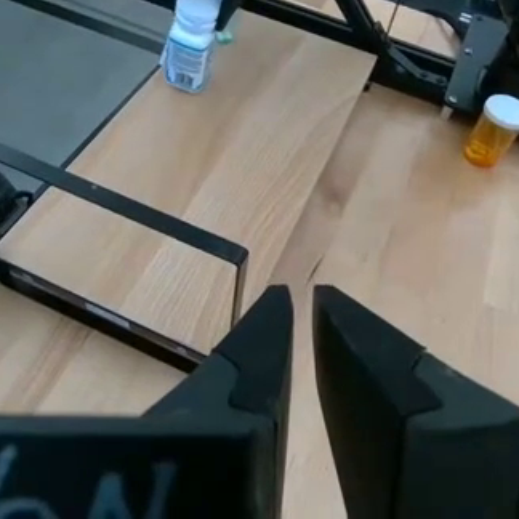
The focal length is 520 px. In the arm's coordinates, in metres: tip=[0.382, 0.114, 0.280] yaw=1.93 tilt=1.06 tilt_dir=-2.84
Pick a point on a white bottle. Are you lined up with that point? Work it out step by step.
White bottle: at (191, 37)
Where the gripper would land if it went straight down: below the image
Offset right in the image ≈ -0.052 m
Offset up in the image ≈ 0.375 m
Image right, in the arm's axes = (cos(yaw), sin(yaw)) = (cos(1.93), sin(1.93)) = (-0.352, 0.936)
Image up, in the arm's axes = (-sin(yaw), cos(yaw)) = (-0.936, -0.352)
Move = offset right × image right + offset up × image up = -0.052 × (-0.352, 0.936) + 0.375 × (-0.936, -0.352) = (-0.333, -0.181) m
New position = tip + move = (0.382, 0.114) + (-0.333, -0.181) = (0.049, -0.067) m
Length of the move = √((-0.333)² + (-0.181)²) = 0.379 m
Lined up (within 0.02 m)? 0.379 ≥ 0.02, so no
